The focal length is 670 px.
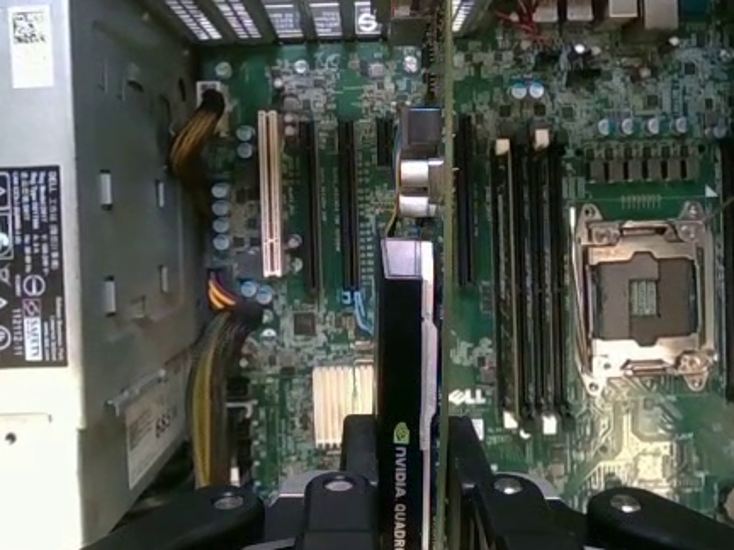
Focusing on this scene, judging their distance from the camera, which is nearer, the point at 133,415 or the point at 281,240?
the point at 133,415

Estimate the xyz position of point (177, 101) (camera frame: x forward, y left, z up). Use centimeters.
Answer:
(32.7, 9.4, 8.6)

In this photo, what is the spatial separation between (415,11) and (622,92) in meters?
0.230

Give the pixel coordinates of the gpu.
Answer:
(406,379)

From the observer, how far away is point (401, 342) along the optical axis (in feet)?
0.462

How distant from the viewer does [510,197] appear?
351mm

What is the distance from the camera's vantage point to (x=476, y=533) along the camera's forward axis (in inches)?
4.47

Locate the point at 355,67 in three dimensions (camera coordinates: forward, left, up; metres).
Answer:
(0.348, 0.006, 0.110)

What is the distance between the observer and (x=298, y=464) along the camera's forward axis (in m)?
0.370

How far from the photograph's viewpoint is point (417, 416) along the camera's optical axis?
14.3cm

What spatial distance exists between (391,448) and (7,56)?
171mm

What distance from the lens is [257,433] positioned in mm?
368

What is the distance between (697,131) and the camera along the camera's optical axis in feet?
1.159

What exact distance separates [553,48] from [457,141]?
0.231 ft

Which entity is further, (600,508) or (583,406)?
(583,406)

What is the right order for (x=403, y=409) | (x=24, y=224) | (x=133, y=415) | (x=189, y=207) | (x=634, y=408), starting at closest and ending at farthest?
(x=403, y=409), (x=24, y=224), (x=133, y=415), (x=189, y=207), (x=634, y=408)

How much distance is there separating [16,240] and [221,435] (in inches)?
4.76

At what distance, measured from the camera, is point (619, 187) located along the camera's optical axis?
355mm
